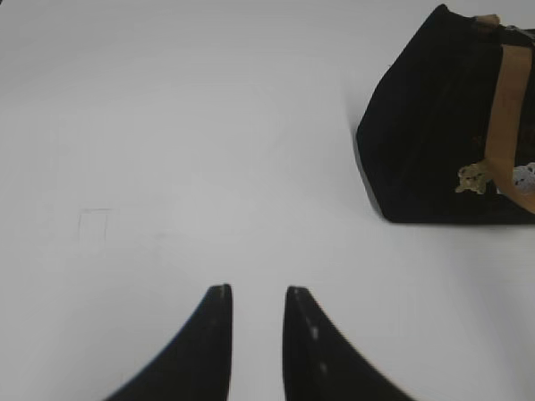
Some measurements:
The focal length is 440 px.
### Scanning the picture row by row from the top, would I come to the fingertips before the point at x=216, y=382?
yes

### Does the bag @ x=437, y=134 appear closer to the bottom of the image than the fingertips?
no

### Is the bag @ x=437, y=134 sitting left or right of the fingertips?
right

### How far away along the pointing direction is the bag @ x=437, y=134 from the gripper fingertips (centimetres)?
24.2 cm

